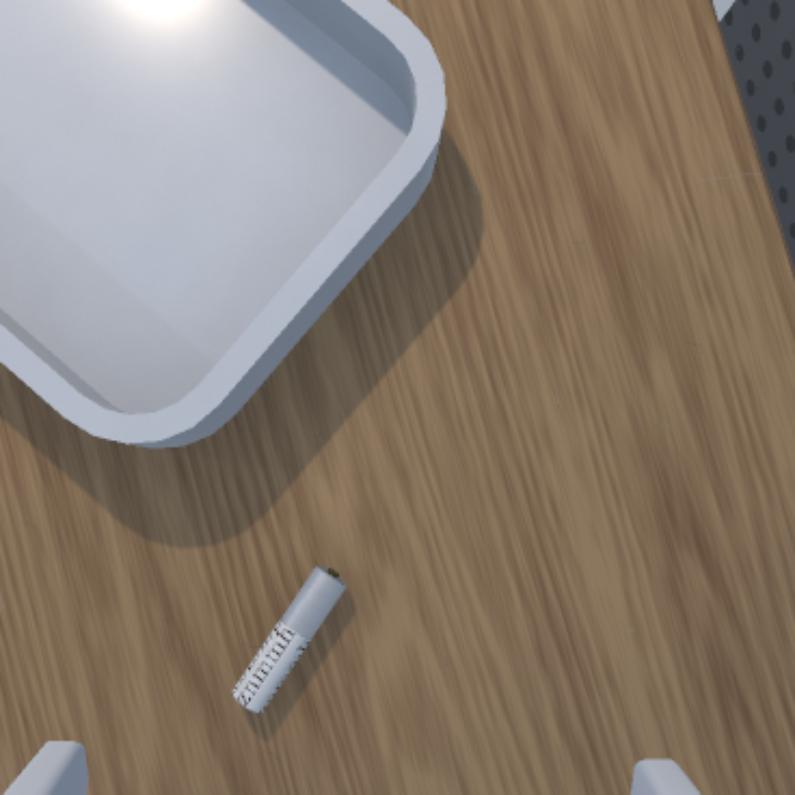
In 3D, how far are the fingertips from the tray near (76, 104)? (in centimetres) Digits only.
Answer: 20.8
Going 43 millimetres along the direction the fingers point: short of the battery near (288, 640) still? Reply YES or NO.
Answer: YES
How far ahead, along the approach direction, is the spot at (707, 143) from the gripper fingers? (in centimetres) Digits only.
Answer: 14.0
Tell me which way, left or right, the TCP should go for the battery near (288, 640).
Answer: left
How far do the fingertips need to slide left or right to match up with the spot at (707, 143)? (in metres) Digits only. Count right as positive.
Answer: 0.100
